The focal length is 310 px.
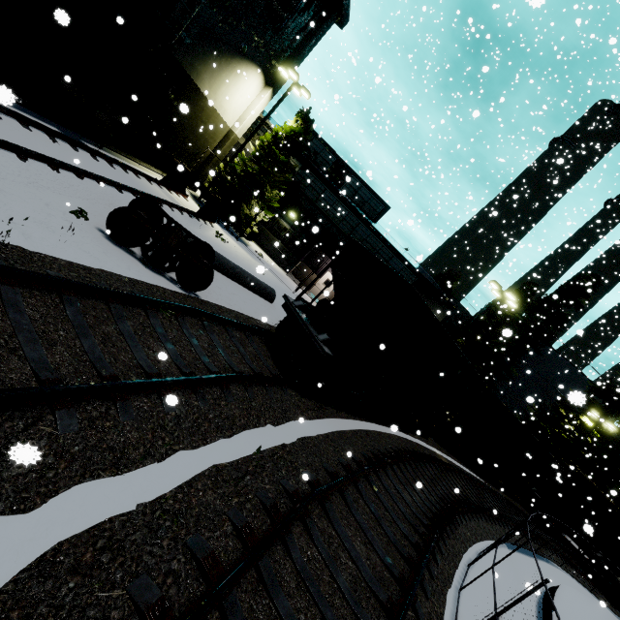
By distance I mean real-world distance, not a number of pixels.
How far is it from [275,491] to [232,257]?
1306 centimetres

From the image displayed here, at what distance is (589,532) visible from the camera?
235 inches

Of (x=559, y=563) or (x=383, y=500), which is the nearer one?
(x=383, y=500)

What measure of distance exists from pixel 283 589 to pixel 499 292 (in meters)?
22.6

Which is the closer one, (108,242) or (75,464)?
(75,464)

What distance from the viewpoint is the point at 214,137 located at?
68.4ft

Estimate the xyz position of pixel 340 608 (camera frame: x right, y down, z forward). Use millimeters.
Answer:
(430, 4214, 4371)

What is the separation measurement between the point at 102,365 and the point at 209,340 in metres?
3.04

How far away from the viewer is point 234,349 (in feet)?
26.4

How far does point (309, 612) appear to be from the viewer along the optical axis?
13.0 feet

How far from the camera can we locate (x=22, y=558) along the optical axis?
2537mm

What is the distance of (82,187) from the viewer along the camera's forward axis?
343 inches

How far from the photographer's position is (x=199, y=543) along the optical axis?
139 inches

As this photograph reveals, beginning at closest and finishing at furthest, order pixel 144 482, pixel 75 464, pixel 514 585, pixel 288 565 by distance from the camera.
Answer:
pixel 75 464 → pixel 144 482 → pixel 288 565 → pixel 514 585

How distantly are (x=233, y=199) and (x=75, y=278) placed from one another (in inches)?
659

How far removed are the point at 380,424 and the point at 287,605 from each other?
32.4ft

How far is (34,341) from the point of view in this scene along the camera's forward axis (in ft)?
13.0

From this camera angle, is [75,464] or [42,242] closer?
[75,464]

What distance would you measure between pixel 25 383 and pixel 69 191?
6.77 m

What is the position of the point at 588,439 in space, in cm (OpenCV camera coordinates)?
(2520, 1170, 2805)

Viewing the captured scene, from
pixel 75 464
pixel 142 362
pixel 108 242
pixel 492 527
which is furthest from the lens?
pixel 492 527

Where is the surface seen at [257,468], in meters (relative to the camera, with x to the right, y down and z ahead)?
(-0.91, 2.74, 5.36)

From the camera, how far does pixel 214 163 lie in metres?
22.3
